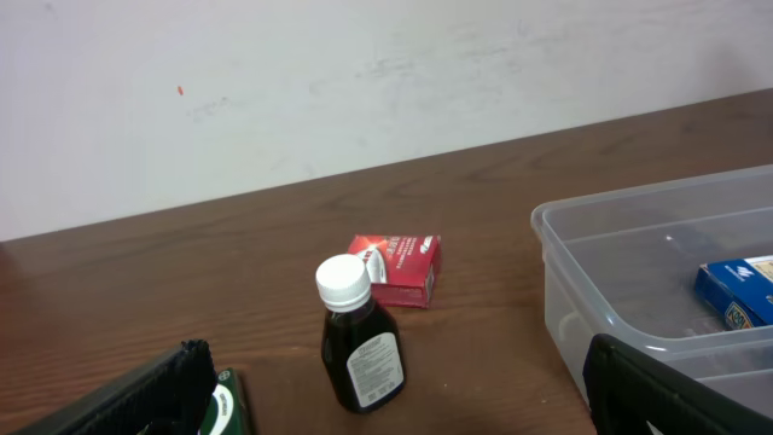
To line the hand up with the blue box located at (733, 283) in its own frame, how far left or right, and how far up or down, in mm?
236 millimetres to the right, 85 millimetres down.
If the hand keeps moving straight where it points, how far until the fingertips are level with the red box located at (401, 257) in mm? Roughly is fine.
228 millimetres.
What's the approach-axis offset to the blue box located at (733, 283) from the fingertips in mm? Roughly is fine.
149 millimetres.
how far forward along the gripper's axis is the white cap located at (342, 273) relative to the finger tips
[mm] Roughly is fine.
114 millimetres.
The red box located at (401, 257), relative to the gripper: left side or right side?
Right.
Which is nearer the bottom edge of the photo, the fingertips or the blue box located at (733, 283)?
The fingertips.
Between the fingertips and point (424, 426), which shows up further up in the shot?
The fingertips.
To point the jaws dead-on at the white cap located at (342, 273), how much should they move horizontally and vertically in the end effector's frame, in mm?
26 millimetres to the left, 53 millimetres down.
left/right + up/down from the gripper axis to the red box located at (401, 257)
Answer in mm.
11 millimetres to the right, 113 millimetres down.
